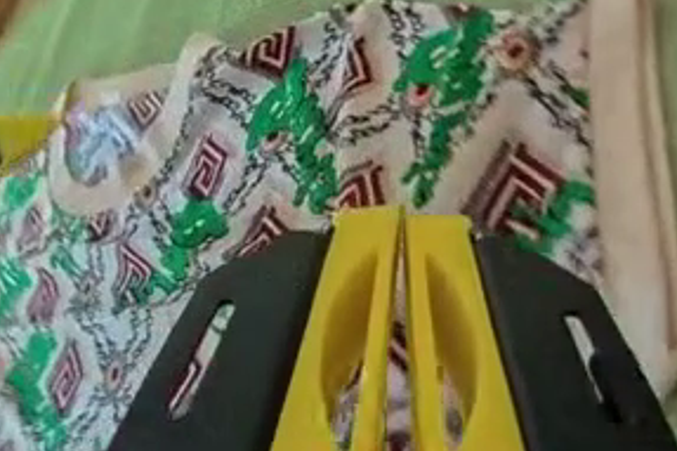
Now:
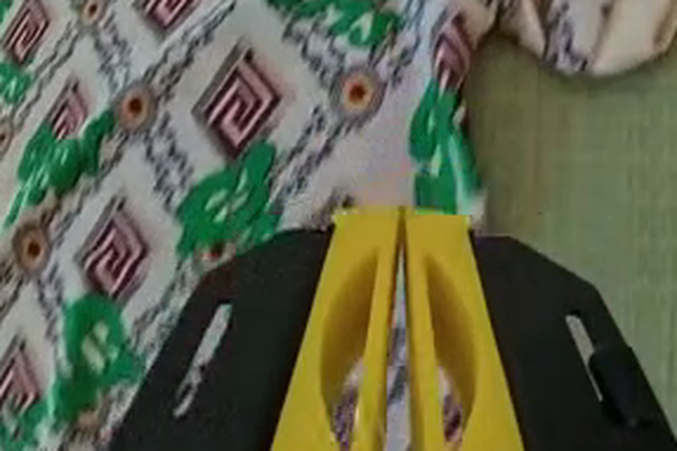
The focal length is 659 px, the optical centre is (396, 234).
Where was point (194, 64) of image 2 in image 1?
hidden
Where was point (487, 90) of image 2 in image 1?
out of view
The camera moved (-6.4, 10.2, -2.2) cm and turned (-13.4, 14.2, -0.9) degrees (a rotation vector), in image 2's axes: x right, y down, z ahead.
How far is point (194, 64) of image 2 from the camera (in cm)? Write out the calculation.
In image 1: hidden, so can't triangulate
Depth ≈ 27.3 cm
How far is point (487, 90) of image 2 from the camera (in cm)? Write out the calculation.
In image 1: out of view, so can't triangulate
Depth ≈ 23.3 cm
